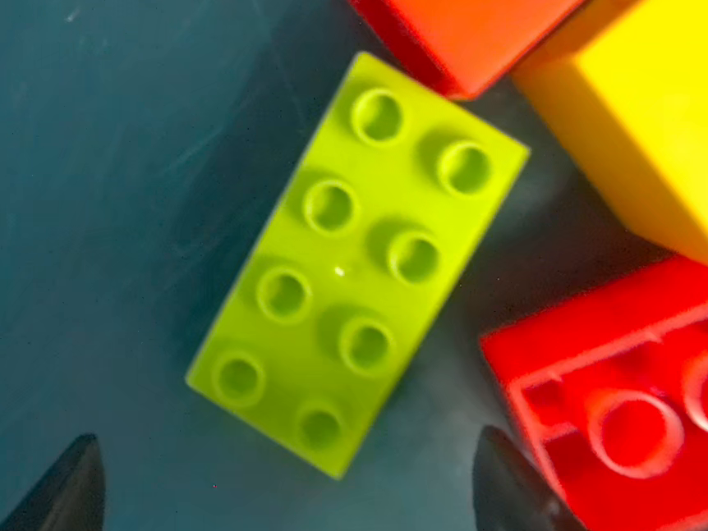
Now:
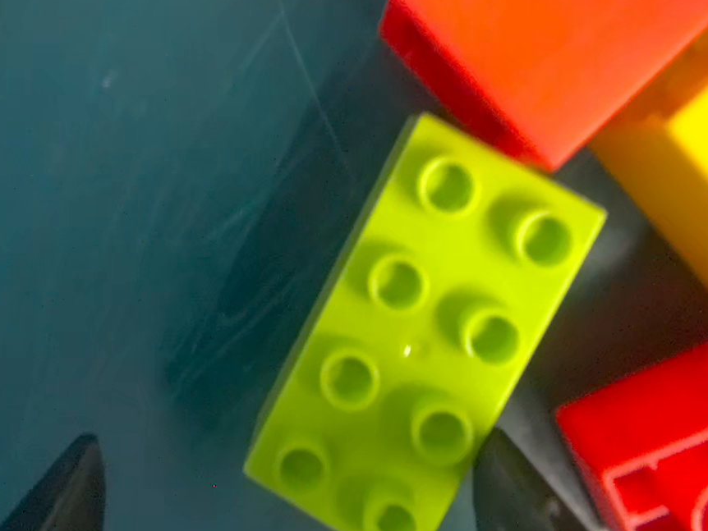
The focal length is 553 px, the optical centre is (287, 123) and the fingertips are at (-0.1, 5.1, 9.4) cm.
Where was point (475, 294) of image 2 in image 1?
[403, 219]
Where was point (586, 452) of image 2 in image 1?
[499, 366]
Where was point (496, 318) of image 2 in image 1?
[421, 242]
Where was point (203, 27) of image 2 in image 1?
out of view
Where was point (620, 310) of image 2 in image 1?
[547, 247]
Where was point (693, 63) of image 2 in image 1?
[609, 6]
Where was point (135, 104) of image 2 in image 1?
[98, 41]
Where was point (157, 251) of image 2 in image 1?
[116, 182]
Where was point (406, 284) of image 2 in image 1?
[339, 208]
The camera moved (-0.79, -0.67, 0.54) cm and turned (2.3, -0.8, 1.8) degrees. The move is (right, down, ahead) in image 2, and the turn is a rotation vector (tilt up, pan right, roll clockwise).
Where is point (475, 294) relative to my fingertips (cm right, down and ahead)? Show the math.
Same point in image 1: (403, 219)
Lens distortion: small
Corrected for the turn = (403, 219) rotated by (-2.3, 0.8, -1.8) degrees = (415, 239)
Disparity in x = 415 - 475 = -60 px
Pixels from centre = 415 - 287 = 128 px
Depth = (focal length * move right - pixels from centre * move ahead) / disparity = (553 * (-0.79) - 128 * 0.54) / (-60) = (-436.87 - 69.12) / (-60) = -505.99 / (-60) = 8.4 cm
Right of the camera ≈ 2.9 cm
Down from the camera ≈ 2.4 cm
Offset = (right, down, depth) - fingertips = (2.9, 2.4, 8.4) - (-0.1, 5.1, 9.4) = (3.0, -2.7, -1.0) cm
Between the fingers? no
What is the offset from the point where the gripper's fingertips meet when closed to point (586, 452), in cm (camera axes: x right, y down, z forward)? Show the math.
Same point in image 1: (499, 366)
Lens distortion: small
Corrected for the turn = (499, 366) rotated by (-2.3, 0.8, -1.8) degrees = (520, 387)
Disparity in x = 520 - 586 = -66 px
Pixels from centre = 520 - 287 = 233 px
Depth = (focal length * move right - pixels from centre * move ahead) / disparity = (553 * (-0.79) - 233 * 0.54) / (-66) = (-436.87 - 125.82) / (-66) = -562.69 / (-66) = 8.5 cm
Right of the camera ≈ 4.6 cm
Down from the camera ≈ 4.7 cm
Offset = (right, down, depth) - fingertips = (4.6, 4.7, 8.5) - (-0.1, 5.1, 9.4) = (4.7, -0.4, -0.9) cm
Between the fingers? maybe
